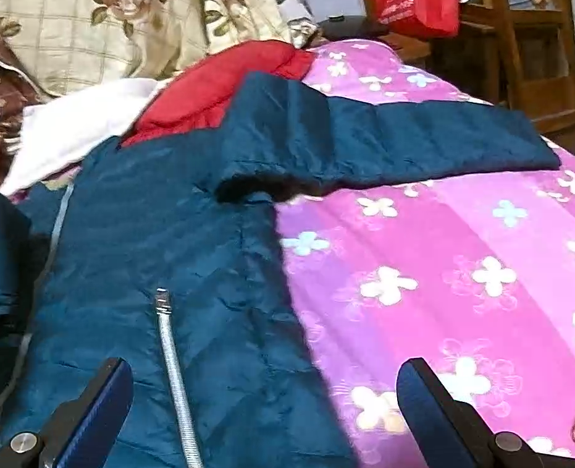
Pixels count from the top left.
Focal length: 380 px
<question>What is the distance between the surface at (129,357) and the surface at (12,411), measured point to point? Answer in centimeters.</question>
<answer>12.5 centimeters.</answer>
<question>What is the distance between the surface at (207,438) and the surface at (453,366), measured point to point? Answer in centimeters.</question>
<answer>17.3 centimeters.</answer>
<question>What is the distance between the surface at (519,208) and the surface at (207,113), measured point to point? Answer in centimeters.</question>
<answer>51.0 centimeters.</answer>
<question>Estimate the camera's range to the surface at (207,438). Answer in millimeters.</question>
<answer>213 millimeters.</answer>
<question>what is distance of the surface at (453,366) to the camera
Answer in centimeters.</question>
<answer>23.7 centimeters.</answer>
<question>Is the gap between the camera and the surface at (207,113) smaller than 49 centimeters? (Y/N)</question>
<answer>N.</answer>
